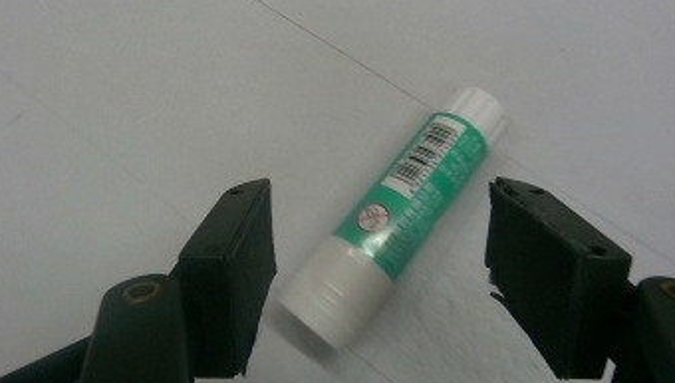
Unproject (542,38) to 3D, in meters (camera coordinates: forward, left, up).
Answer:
(0.185, -0.089, 0.067)

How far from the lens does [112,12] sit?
18.4cm

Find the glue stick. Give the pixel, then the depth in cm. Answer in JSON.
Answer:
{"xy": [400, 213], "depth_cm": 13.0}

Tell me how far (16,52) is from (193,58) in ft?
0.235

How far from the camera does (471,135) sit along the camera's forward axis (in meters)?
0.140

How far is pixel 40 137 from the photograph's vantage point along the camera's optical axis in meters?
0.163

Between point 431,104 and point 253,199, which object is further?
point 431,104

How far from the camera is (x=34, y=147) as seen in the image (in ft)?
0.530

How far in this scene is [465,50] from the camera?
182 mm

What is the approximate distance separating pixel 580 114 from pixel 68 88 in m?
0.205

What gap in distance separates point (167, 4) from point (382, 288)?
0.151 m

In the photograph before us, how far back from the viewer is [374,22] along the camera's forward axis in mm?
186

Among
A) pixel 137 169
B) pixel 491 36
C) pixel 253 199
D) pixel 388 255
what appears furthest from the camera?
pixel 491 36

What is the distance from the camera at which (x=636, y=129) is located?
0.561ft

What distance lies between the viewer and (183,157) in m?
0.162

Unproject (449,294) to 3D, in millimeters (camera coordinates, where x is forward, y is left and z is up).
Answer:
(147, -38, -35)

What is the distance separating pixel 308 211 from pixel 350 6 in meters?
0.095

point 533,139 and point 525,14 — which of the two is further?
point 525,14
